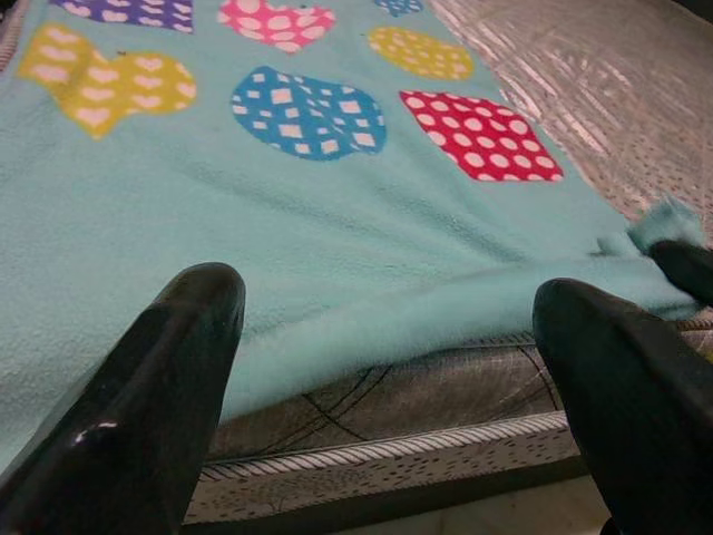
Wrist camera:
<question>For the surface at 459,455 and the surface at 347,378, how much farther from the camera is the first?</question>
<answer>83 mm</answer>
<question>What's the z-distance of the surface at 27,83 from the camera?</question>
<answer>287 mm</answer>
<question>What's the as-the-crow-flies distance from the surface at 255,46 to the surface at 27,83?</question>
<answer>209 mm</answer>
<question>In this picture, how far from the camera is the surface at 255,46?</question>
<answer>435 mm</answer>
